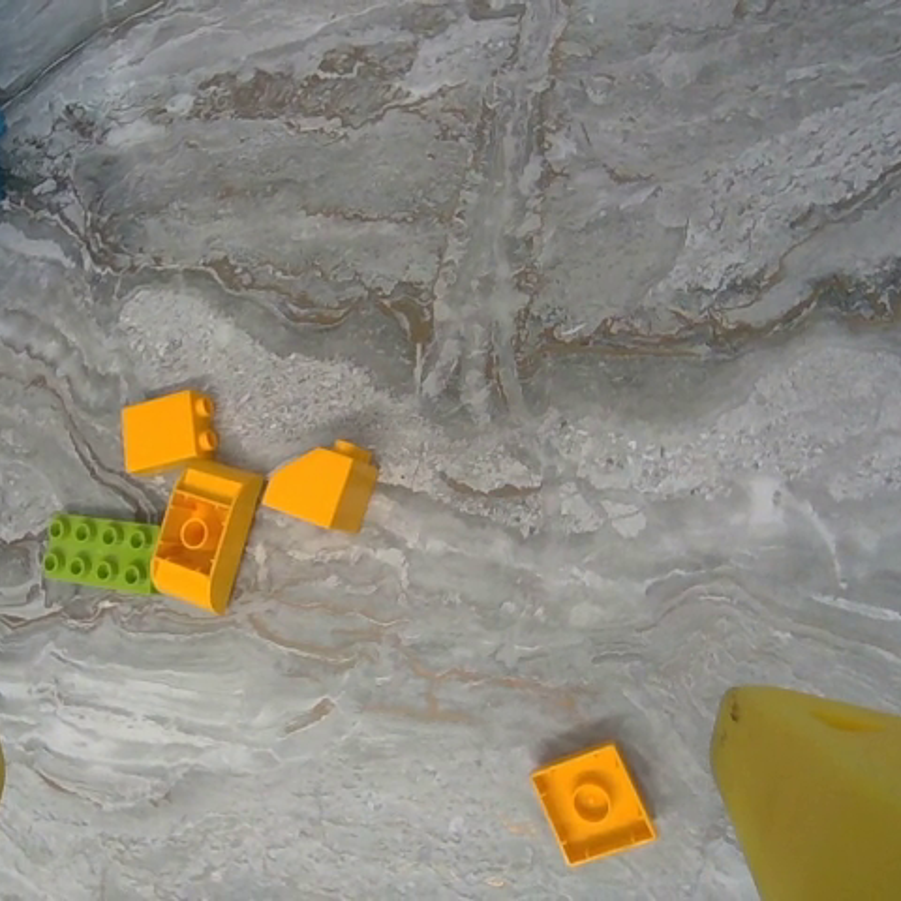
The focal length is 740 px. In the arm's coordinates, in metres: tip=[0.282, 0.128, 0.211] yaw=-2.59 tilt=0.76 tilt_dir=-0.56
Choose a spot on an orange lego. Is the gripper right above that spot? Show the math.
Orange lego: at (590, 796)
Going straight down, the gripper lands at: (562, 655)
Gap right in the image ≈ 0.007 m
Gap up in the image ≈ -0.046 m
Image right, in the arm's axes = (cos(yaw), sin(yaw)) = (cos(-2.59), sin(-2.59)) = (-0.852, -0.524)
Image up, in the arm's axes = (-sin(yaw), cos(yaw)) = (0.524, -0.852)
Move = gap right × image right + gap up × image up = 0.007 × (-0.852, -0.524) + (-0.046) × (0.524, -0.852) = (-0.030, 0.036) m
New position = tip + move = (0.282, 0.128) + (-0.030, 0.036) = (0.252, 0.164) m
Length of the move = √((-0.030)² + 0.036²) = 0.047 m
Lined up (within 0.02 m)? 0.047 ≥ 0.02, so no
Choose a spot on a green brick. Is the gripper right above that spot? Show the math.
Green brick: at (92, 552)
Going straight down, the gripper lands at: (562, 655)
Gap right in the image ≈ -0.208 m
Gap up in the image ≈ 0.047 m
Image right, in the arm's axes = (cos(yaw), sin(yaw)) = (cos(-2.59), sin(-2.59)) = (-0.852, -0.524)
Image up, in the arm's axes = (-sin(yaw), cos(yaw)) = (0.524, -0.852)
Move = gap right × image right + gap up × image up = -0.208 × (-0.852, -0.524) + 0.047 × (0.524, -0.852) = (0.202, 0.069) m
New position = tip + move = (0.282, 0.128) + (0.202, 0.069) = (0.484, 0.197) m
Length of the move = √(0.202² + 0.069²) = 0.213 m
Lined up (within 0.02 m)? 0.213 ≥ 0.02, so no
